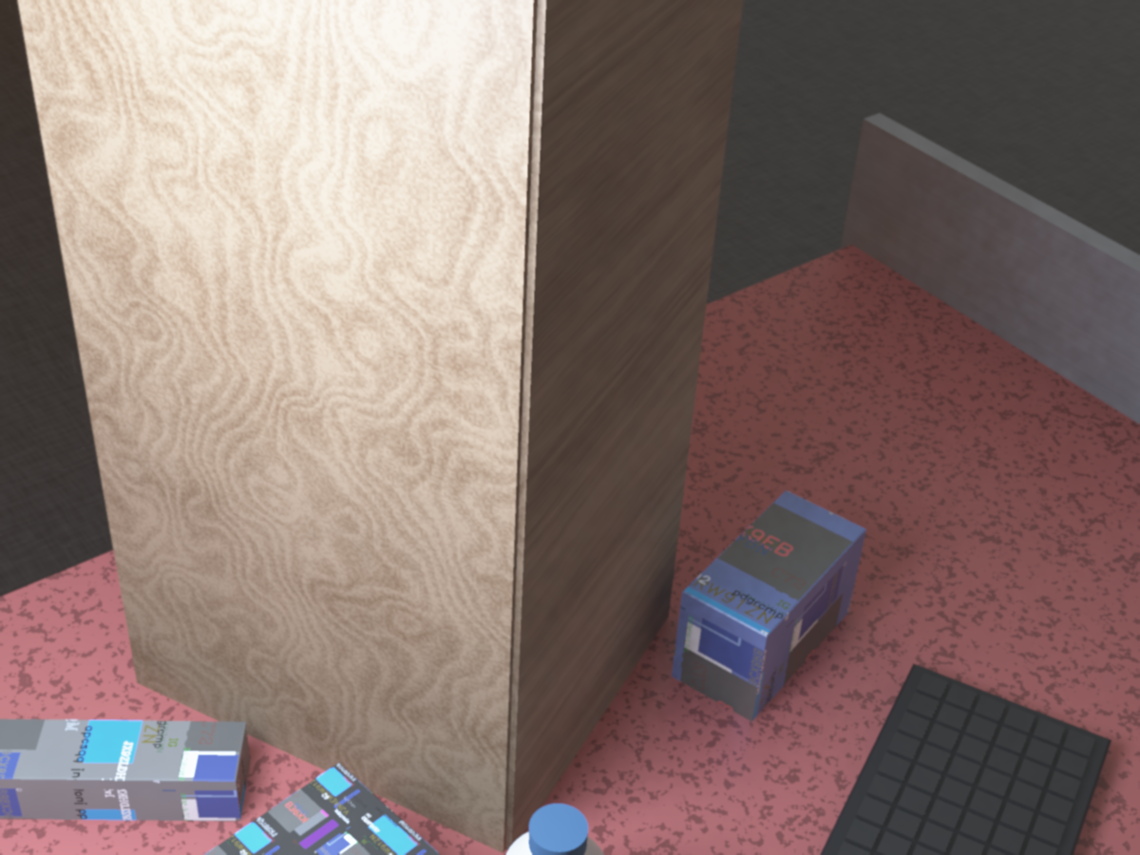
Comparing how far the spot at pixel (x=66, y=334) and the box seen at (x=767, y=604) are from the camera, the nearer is the box seen at (x=767, y=604).
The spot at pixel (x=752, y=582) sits 1009mm from the camera.
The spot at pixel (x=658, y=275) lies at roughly 839mm from the camera.
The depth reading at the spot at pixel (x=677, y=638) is 1025mm.
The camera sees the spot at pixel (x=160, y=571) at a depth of 941mm.
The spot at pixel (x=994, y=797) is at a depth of 962mm.
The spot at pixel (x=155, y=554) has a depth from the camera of 933mm.
